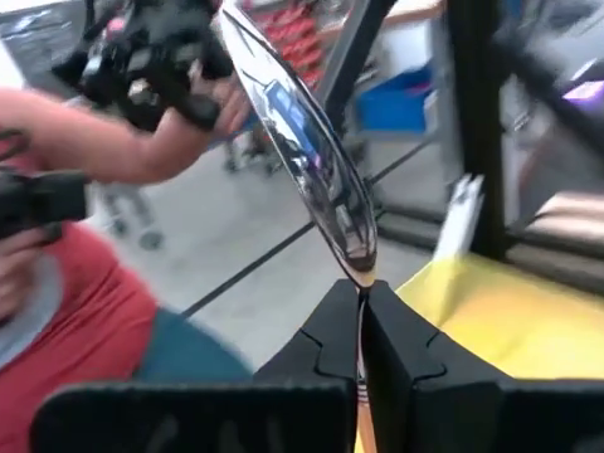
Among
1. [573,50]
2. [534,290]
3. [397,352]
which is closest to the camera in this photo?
[397,352]

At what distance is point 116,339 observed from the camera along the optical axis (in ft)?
1.97

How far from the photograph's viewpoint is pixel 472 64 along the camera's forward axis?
1.075 feet

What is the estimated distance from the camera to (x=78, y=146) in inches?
23.67

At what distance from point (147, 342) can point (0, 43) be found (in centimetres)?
254.9

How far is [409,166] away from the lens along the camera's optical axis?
276.1cm

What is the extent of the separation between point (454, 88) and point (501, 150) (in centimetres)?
6.8

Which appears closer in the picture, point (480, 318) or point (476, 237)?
point (480, 318)

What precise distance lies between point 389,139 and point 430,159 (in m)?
0.64

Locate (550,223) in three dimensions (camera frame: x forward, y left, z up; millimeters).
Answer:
(439, -276, 4)

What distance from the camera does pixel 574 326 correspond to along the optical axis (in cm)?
30.3

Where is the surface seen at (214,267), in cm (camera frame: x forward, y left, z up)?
(227.9, 47.9, -22.6)

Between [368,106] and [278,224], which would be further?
[278,224]

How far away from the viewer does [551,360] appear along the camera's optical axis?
30.7 cm

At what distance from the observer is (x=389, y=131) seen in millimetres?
2231

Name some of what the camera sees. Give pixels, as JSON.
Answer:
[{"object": "red shirt", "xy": [24, 302]}]

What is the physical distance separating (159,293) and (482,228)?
2038mm

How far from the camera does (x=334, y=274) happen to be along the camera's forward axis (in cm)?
192.0
